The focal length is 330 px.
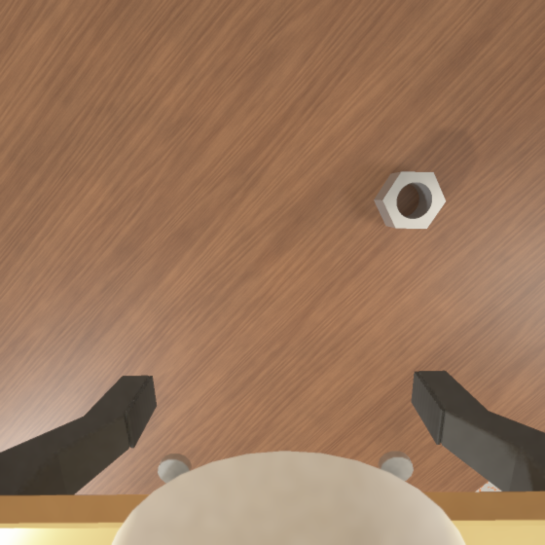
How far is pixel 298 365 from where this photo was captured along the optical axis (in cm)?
23.3

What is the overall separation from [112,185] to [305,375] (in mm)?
178

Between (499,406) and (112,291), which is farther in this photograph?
(499,406)

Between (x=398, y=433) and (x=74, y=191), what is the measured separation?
279 mm

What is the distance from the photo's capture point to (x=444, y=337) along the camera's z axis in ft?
0.755

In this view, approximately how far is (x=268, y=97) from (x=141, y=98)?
0.074 m

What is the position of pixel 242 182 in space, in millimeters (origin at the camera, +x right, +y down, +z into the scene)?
(-18, -56, 205)

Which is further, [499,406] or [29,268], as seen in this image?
[499,406]

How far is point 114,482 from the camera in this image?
0.253 m

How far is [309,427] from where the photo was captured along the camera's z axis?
0.245 meters

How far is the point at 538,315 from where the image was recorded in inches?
8.96

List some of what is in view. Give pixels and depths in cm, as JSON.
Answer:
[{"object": "nut", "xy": [425, 202], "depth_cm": 20.0}]

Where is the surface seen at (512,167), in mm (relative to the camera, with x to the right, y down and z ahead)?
(149, -65, 205)

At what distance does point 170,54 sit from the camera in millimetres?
189

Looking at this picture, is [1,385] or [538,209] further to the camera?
[1,385]

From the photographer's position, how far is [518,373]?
23.7 cm

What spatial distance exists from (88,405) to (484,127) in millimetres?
320

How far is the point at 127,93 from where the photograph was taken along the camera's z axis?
7.59 inches
